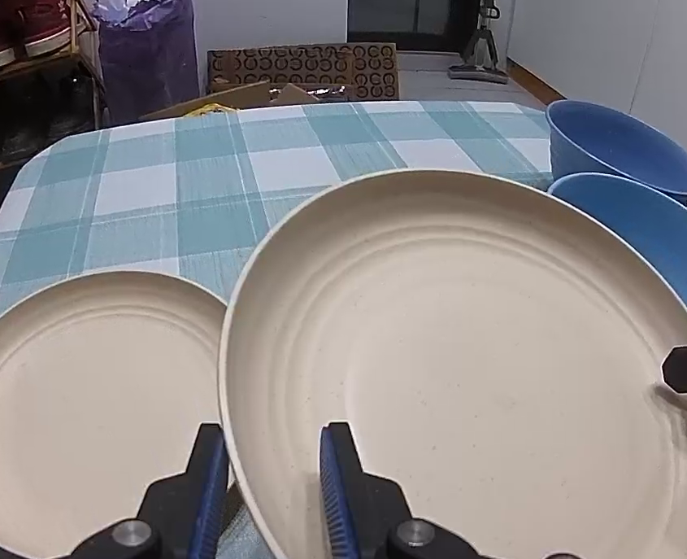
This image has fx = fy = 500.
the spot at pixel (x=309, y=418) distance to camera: 144mm
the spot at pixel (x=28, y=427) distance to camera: 237mm
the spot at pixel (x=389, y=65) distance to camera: 1243mm
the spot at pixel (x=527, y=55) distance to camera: 1870mm
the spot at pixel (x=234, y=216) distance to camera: 406mm
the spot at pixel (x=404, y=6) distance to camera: 1816mm
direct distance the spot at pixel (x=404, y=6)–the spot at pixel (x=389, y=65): 803mm
